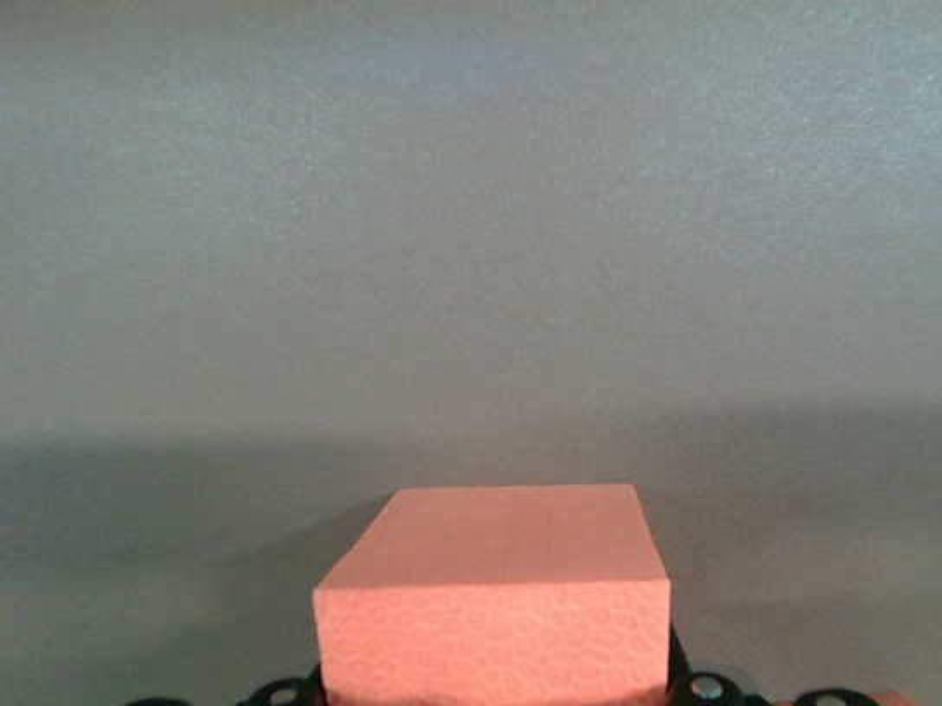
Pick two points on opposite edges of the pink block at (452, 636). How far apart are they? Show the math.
Actual span ≈ 5.8 cm
Edges: (319, 636), (667, 636)
Span in pixels = 667 - 319 = 348 px
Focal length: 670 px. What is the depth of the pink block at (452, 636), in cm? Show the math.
Depth = focal length · actual span / span in pixels = 670 · 5.8 / 348 = 11.2 cm
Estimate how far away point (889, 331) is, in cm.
17.1
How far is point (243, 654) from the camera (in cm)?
17.8
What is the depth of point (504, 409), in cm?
17.1
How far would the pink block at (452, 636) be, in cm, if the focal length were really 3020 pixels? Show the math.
Depth = focal length · actual span / span in pixels = 3020 · 5.8 / 348 = 50.3 cm
